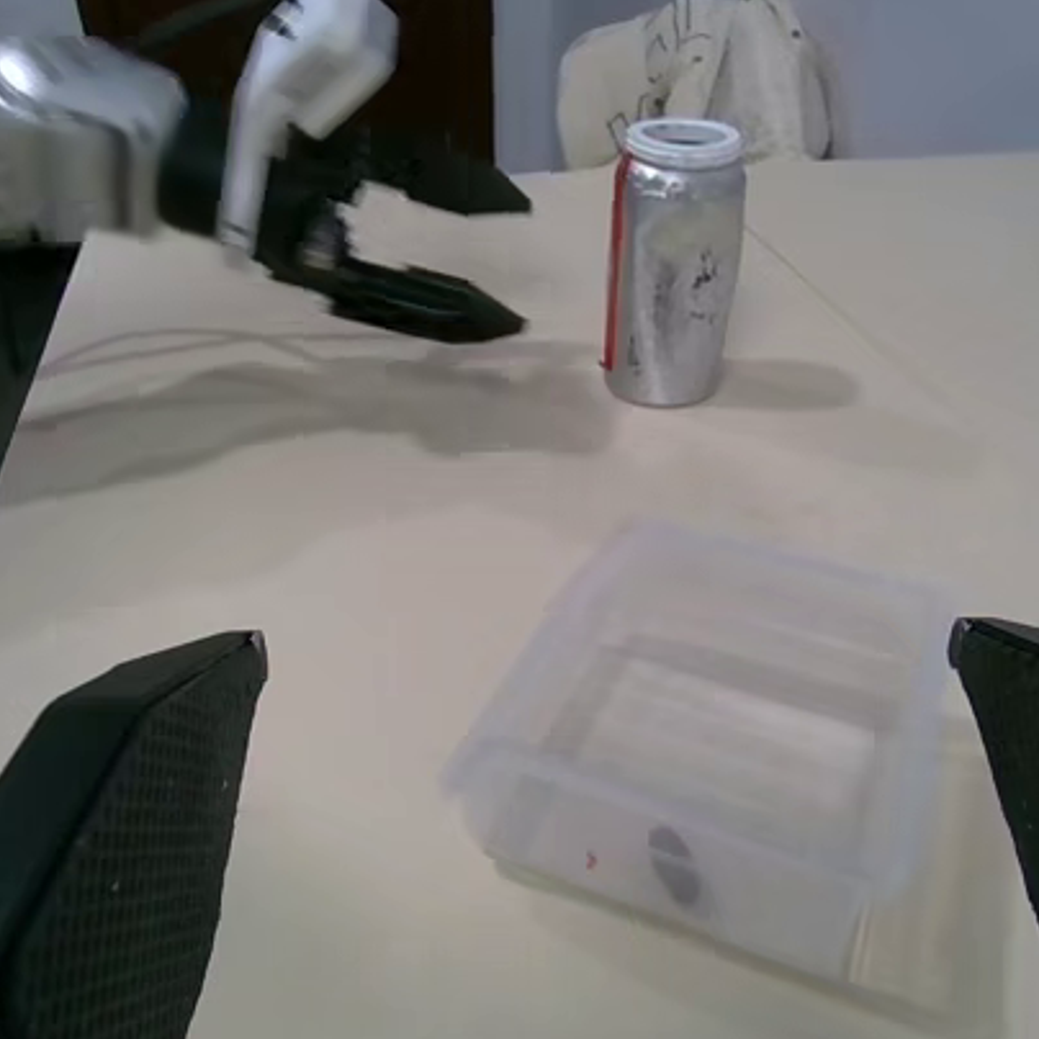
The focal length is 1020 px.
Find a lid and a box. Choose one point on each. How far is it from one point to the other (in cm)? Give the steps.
Lid: pixel (672, 140), depth: about 39.3 cm
Box: pixel (700, 749), depth: about 27.3 cm
Gap across the image: about 21.5 cm
Depth gap = 39.3 - 27.3 = 12.0 cm
Straight-line distance = sqrt(gap across the image^2 + depth gap^2) = sqrt(21.5^2 + 12.0^2) = 24.6 cm
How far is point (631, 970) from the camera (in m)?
0.222
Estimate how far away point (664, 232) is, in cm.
39.1
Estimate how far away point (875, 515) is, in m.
0.370
